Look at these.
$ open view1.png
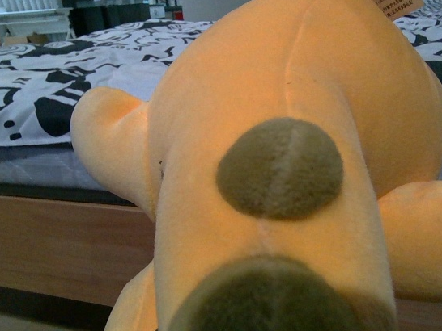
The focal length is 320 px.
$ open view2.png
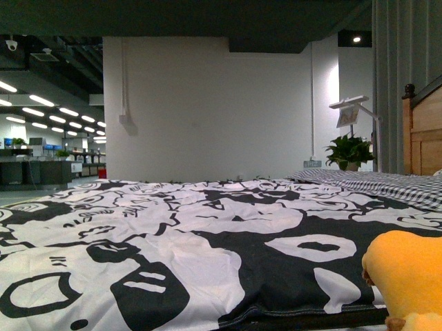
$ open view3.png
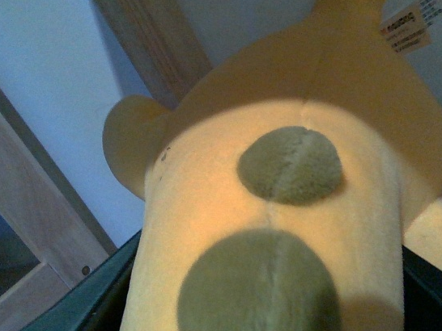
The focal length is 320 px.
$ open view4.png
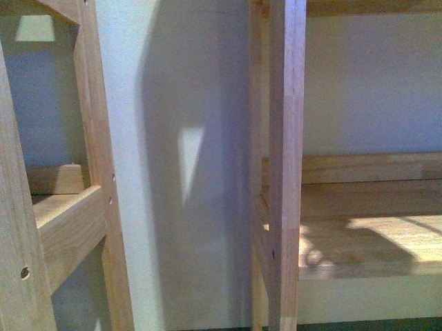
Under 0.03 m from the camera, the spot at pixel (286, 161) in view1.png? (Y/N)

N

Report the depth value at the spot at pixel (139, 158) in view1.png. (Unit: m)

0.12 m

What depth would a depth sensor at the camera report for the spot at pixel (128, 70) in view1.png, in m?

0.47 m

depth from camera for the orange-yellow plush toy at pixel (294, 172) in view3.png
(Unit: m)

0.06 m

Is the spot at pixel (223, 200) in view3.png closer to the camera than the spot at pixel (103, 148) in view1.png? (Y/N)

Y

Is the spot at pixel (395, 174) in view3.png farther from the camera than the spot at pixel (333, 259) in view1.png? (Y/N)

Y

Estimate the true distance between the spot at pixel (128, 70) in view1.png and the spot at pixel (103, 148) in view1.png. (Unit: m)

0.37 m

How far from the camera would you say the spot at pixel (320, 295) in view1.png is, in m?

0.06 m

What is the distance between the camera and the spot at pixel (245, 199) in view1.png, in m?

0.07 m

